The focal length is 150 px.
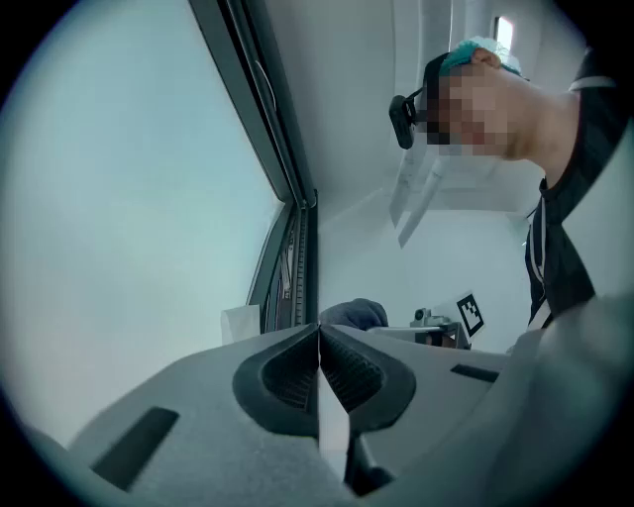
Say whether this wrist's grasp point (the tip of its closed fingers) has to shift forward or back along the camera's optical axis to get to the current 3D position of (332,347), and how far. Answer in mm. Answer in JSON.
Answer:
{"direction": "back", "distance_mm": 22}

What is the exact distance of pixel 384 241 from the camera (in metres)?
0.444

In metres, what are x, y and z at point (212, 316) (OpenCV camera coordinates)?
(-0.208, 0.130, 0.249)

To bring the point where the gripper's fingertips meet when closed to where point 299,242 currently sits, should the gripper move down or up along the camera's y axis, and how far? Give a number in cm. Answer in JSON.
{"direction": "up", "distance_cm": 8.1}

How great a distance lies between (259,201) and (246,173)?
0.089 m

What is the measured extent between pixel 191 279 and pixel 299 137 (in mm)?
389

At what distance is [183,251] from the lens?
0.194 meters

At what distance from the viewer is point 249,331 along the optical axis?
0.289m

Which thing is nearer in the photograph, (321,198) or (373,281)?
(373,281)

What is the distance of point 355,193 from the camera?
56.3 centimetres

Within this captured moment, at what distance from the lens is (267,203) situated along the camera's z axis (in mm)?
445

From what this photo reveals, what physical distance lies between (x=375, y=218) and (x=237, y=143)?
1.518 ft

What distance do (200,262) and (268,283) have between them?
0.589 ft

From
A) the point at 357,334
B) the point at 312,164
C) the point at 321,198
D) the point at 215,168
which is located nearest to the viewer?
the point at 357,334

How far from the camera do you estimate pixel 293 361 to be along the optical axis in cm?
7.5

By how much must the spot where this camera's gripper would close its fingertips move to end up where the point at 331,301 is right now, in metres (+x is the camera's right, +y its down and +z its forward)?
(0.031, 0.082, 0.280)

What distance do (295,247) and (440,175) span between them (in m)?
0.966

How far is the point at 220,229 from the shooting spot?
27.3cm

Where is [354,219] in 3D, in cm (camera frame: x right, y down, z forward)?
(12.9, -11.1, 50.4)

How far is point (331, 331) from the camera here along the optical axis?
3.74 inches

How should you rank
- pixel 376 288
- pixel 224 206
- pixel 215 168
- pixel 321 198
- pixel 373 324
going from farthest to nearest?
pixel 321 198 → pixel 376 288 → pixel 224 206 → pixel 215 168 → pixel 373 324

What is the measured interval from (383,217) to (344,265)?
22.9 cm

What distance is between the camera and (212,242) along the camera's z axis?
0.838ft

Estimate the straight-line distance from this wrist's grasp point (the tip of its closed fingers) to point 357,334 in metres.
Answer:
0.029

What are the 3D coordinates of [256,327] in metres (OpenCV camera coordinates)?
(-0.137, 0.172, 0.303)

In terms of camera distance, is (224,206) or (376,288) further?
(376,288)

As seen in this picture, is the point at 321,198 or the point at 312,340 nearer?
the point at 312,340
